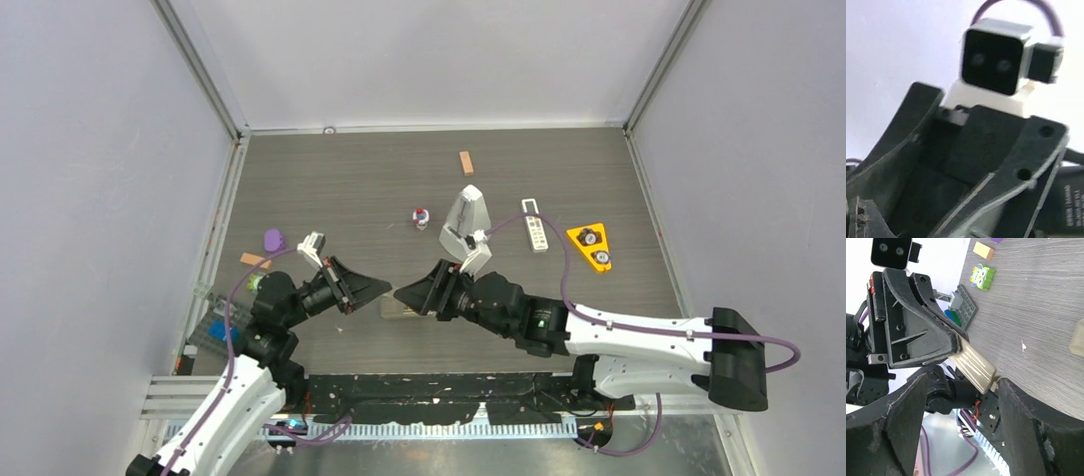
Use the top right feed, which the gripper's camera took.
[request] Please determine whether the surface at [926, 40] is closer to the camera than the surface at [918, 198]. Answer yes or no.
[reply] no
[request] Depth check: which is nearer the camera, the surface at [1080, 167] or the surface at [997, 220]?
[reply] surface at [997, 220]
[request] When you look at this photo, can you tell me which of the two, the surface at [955, 130] or the surface at [858, 136], is positioned farther away from the camera that took it?
[reply] surface at [858, 136]
[request] What's the z-distance of the surface at [1057, 152] from the camera, in cm? Round it. Just the number.
[reply] 23
[request] Taking depth into account, what's the distance between the surface at [997, 220] and the surface at [918, 198], in cm? Round it. Just the number.
[reply] 5
